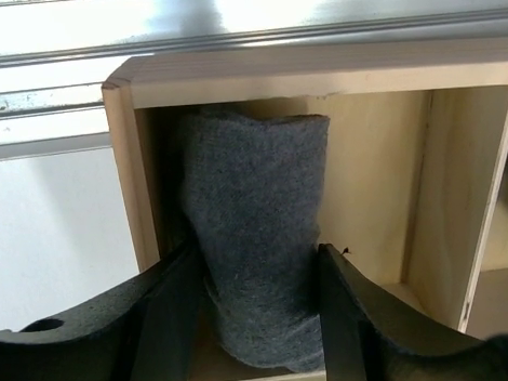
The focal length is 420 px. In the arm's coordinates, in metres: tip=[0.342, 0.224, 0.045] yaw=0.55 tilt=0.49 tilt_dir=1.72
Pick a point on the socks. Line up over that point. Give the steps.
Socks: pixel (252, 232)
Going straight down, the gripper lands at: (260, 252)
Gap right in the image ≈ -0.006 m
Gap up in the image ≈ 0.018 m
Image right, in the arm's axes = (cos(yaw), sin(yaw)) = (cos(0.55), sin(0.55)) = (0.853, 0.523)
Image up, in the arm's axes = (-sin(yaw), cos(yaw)) = (-0.523, 0.853)
Move = gap right · image right + gap up · image up = -0.006 · (0.853, 0.523) + 0.018 · (-0.523, 0.853) = (-0.015, 0.012) m
New position = tip + move = (0.342, 0.224) + (-0.015, 0.012) = (0.327, 0.236) m
Distance to move = √((-0.015)² + 0.012²) = 0.019 m
Already lined up (within 0.02 m)? 0.019 < 0.02, so yes
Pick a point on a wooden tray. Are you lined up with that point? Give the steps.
Wooden tray: pixel (365, 54)
Going straight down, the gripper lands at: (260, 252)
Gap right in the image ≈ 0.033 m
Gap up in the image ≈ 0.065 m
Image right, in the arm's axes = (cos(yaw), sin(yaw)) = (cos(0.55), sin(0.55)) = (0.853, 0.523)
Image up, in the arm's axes = (-sin(yaw), cos(yaw)) = (-0.523, 0.853)
Move = gap right · image right + gap up · image up = 0.033 · (0.853, 0.523) + 0.065 · (-0.523, 0.853) = (-0.006, 0.073) m
New position = tip + move = (0.342, 0.224) + (-0.006, 0.073) = (0.336, 0.297) m
Distance to move = √((-0.006)² + 0.073²) = 0.073 m
Lined up (within 0.02 m)? 0.073 ≥ 0.02, so no
